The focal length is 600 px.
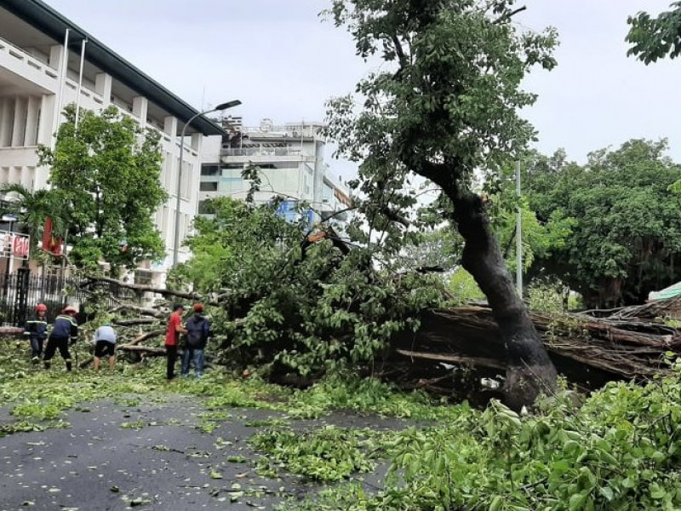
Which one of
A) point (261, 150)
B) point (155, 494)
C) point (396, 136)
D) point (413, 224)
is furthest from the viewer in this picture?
point (261, 150)

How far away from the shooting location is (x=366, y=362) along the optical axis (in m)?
11.3

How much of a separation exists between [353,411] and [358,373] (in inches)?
60.7

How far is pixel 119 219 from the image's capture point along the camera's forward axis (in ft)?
80.2

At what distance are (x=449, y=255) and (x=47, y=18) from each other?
27.6 meters

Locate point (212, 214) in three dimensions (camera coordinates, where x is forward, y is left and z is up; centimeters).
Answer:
(3931, 839, 270)

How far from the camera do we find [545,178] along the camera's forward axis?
35.9 m

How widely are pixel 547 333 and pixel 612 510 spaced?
805cm

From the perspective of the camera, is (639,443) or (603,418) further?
(603,418)

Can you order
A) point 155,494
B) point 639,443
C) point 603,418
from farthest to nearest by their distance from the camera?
point 155,494 > point 603,418 > point 639,443

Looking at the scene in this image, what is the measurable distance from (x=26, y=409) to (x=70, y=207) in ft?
53.9

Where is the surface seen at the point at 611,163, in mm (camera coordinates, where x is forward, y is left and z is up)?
(35594, -16080, 5427)

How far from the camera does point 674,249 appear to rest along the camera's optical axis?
30094 millimetres

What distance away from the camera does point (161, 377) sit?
12758 mm

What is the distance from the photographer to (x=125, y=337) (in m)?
15.4

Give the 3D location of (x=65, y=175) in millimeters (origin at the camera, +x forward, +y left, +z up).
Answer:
(23031, 10535, 3087)

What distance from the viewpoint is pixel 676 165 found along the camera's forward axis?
33.8 meters

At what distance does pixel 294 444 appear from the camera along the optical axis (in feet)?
22.1

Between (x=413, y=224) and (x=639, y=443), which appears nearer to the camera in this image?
(x=639, y=443)

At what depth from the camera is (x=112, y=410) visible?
912cm

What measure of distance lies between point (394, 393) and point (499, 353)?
6.54ft

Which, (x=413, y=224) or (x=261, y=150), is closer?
(x=413, y=224)

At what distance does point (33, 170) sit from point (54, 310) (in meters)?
14.6
